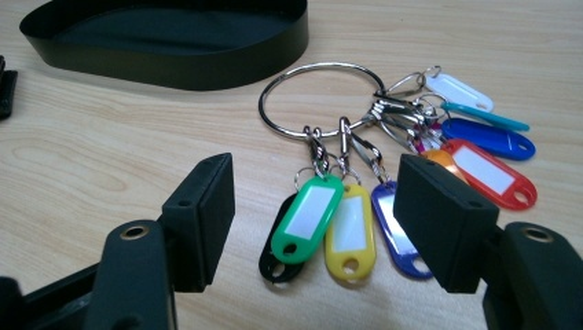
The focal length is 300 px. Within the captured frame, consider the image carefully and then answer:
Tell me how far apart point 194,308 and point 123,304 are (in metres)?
0.081

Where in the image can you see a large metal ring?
(321,99)

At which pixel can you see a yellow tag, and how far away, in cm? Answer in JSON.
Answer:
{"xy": [349, 233], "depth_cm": 13.0}

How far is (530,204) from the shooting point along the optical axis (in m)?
0.136

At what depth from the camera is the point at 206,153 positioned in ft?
0.598

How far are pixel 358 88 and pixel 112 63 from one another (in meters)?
0.199

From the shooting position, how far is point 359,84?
0.217 metres

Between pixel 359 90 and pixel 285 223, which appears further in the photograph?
pixel 359 90

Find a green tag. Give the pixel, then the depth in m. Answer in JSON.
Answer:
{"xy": [307, 219], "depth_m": 0.131}

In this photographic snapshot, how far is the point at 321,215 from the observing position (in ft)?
0.426

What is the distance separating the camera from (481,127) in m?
0.167

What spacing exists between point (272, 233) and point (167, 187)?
0.230 ft

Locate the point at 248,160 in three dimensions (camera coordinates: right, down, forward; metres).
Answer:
(-0.025, -0.003, 0.175)

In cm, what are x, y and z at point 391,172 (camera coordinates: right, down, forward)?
(5.4, 0.4, 15.9)

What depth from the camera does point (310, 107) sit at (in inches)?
8.00

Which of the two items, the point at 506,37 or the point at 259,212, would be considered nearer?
the point at 259,212

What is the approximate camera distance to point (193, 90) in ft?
0.754

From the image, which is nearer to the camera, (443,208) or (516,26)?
(443,208)

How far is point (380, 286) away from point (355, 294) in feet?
0.035

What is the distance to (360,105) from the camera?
0.200 meters

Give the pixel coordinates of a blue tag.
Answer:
[398,230]
